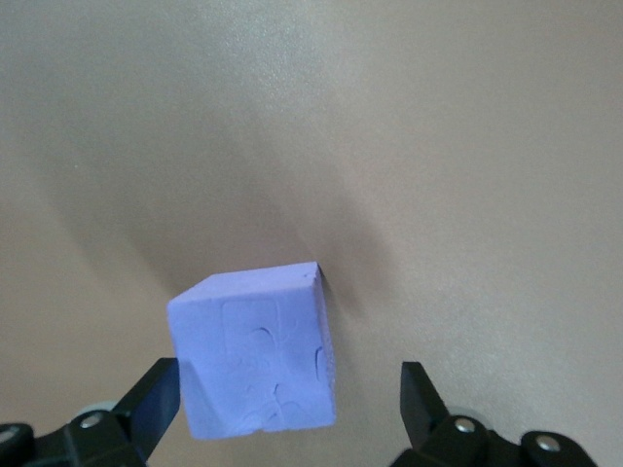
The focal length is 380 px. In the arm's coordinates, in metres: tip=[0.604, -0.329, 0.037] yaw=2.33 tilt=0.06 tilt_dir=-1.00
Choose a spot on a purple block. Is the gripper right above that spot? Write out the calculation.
Purple block: at (255, 354)
Spot straight below the gripper: (290, 380)
Error right in the picture ~ -0.009 m
Error up in the picture ~ 0.022 m
Picture right, in the arm's axes = (cos(yaw), sin(yaw)) = (cos(2.33), sin(2.33)) = (-0.688, 0.725)
Picture up, in the arm's axes = (-sin(yaw), cos(yaw)) = (-0.725, -0.688)
Move = error right * picture right + error up * picture up = -0.009 * (-0.688, 0.725) + 0.022 * (-0.725, -0.688) = (-0.010, -0.022) m
Target = tip + move = (0.604, -0.329) + (-0.010, -0.022) = (0.594, -0.351) m
Length of the move = sqrt((-0.010)**2 + (-0.022)**2) = 0.024 m
Lined up (within 0.02 m)? 0.024 >= 0.02, so no
